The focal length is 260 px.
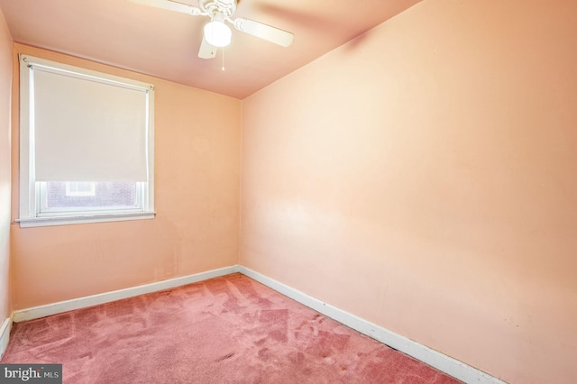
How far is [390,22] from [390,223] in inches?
61.1

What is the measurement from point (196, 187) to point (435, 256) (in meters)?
2.76

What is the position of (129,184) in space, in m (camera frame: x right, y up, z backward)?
(-1.83, 0.09, -2.96)

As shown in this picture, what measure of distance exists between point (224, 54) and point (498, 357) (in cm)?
308

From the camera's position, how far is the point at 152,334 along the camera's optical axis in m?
2.14

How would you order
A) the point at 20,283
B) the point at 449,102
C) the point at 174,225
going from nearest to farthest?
the point at 449,102
the point at 20,283
the point at 174,225

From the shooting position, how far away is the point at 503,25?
1.49 meters

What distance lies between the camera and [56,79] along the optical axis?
2418mm

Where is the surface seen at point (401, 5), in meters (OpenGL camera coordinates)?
(0.81, 1.33, -1.83)

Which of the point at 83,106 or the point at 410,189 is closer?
the point at 410,189

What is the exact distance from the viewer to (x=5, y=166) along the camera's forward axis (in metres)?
2.05

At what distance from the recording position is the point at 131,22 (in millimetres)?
1992

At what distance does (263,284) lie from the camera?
326cm

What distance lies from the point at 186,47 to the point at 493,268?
2890 mm

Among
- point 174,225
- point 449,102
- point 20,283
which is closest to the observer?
point 449,102

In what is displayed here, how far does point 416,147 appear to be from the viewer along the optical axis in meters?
1.86

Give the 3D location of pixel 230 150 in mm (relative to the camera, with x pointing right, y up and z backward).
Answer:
(-823, 581, -3641)

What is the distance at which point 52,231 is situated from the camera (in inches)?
97.0

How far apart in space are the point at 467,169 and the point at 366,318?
140cm

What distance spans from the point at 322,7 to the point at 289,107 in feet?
3.83

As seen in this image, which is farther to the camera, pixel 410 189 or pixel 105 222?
pixel 105 222

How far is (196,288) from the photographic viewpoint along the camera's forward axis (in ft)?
10.2

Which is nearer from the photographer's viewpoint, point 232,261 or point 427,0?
point 427,0
